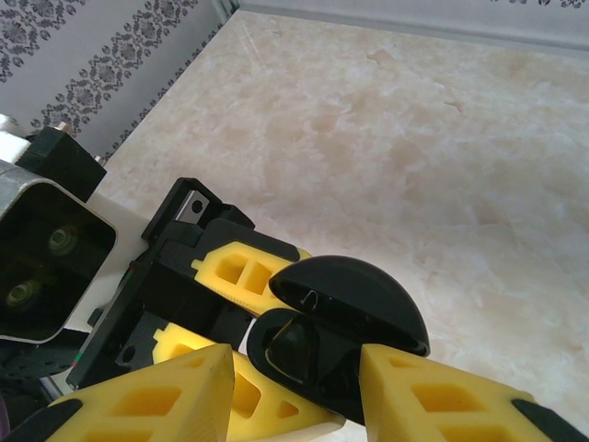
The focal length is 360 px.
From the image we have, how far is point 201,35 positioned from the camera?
78.8 cm

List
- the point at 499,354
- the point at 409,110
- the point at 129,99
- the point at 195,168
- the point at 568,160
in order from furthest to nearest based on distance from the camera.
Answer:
the point at 129,99 → the point at 195,168 → the point at 409,110 → the point at 568,160 → the point at 499,354

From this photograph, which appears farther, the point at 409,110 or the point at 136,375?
the point at 409,110

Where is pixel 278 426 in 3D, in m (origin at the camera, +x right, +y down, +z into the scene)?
(-0.005, 0.059, 0.106)

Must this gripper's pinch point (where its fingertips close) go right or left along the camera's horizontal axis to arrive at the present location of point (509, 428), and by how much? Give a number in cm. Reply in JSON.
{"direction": "right", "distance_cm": 3.3}

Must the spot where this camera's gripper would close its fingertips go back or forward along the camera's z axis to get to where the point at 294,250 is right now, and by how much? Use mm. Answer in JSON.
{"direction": "forward", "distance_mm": 36}

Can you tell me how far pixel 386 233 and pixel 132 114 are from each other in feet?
1.930

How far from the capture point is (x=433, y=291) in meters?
0.380

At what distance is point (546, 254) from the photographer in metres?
0.361

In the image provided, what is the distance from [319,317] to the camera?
0.108 m

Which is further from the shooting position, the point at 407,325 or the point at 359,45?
the point at 359,45

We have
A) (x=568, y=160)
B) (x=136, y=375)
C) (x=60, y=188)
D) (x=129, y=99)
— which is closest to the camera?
(x=136, y=375)

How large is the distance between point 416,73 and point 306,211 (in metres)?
0.262

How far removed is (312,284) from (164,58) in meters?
0.789

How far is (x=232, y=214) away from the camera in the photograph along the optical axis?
0.581ft

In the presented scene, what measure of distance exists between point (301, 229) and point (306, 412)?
362 millimetres

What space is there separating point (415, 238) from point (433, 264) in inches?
1.42

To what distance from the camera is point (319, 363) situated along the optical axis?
0.103 m

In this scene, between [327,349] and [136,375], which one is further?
[327,349]

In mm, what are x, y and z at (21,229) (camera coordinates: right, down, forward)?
(-71, 1, 92)

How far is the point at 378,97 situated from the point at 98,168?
472 mm

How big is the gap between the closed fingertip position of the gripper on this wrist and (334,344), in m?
0.016

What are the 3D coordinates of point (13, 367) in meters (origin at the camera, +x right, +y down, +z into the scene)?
(-0.171, 0.087, 0.218)

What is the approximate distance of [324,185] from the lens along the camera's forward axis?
0.484m

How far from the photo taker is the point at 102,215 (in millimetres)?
140

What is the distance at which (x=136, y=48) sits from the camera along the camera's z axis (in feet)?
2.269

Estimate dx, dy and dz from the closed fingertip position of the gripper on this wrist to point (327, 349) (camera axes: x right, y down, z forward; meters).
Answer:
(0.009, 0.001, 0.011)
